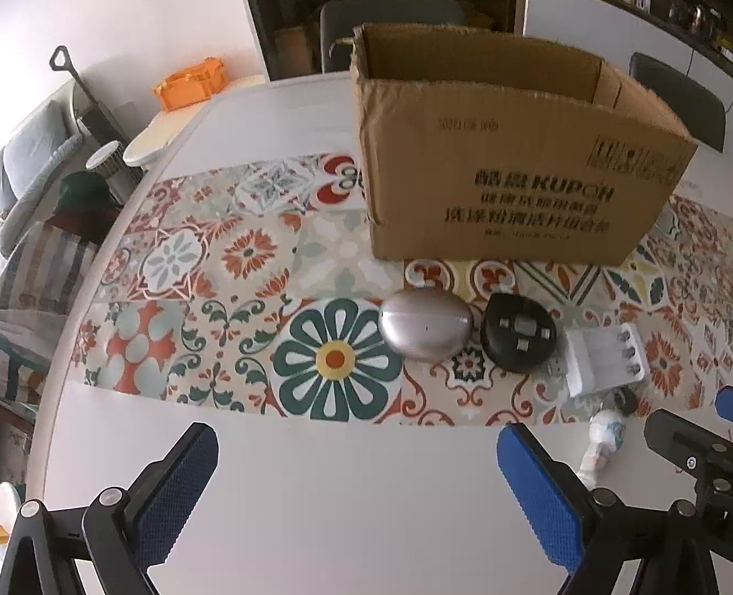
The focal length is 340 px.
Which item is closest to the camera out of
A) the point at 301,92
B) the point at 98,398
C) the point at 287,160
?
the point at 98,398

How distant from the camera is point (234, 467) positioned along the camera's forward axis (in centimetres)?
19.2

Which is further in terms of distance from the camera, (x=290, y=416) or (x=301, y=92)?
(x=301, y=92)

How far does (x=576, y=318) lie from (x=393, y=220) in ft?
0.526

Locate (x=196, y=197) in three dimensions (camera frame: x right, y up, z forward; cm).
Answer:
(-19.6, 12.2, 35.1)

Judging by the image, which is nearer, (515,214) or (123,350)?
(515,214)

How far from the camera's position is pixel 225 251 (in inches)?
11.66

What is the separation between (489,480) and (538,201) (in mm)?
182

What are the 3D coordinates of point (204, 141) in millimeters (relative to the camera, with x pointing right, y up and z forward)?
(-241, 243, 433)

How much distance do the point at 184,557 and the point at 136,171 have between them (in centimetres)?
149.4

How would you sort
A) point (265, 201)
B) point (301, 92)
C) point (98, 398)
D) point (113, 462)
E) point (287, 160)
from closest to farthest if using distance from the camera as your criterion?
point (113, 462)
point (98, 398)
point (265, 201)
point (287, 160)
point (301, 92)

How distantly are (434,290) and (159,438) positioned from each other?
229 millimetres

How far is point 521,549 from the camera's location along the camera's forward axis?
14.9cm

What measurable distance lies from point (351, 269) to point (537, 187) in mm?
153

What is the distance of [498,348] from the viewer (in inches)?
7.85

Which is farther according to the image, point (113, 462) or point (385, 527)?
point (113, 462)

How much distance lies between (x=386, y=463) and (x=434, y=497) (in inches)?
1.46

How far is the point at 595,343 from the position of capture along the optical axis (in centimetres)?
20.5

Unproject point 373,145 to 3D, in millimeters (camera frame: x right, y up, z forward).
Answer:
(4, 85, 176)

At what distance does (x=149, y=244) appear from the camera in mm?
320

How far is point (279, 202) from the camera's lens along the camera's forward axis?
1.063 feet

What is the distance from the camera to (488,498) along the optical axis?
0.170 metres

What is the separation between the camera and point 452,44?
0.223 meters
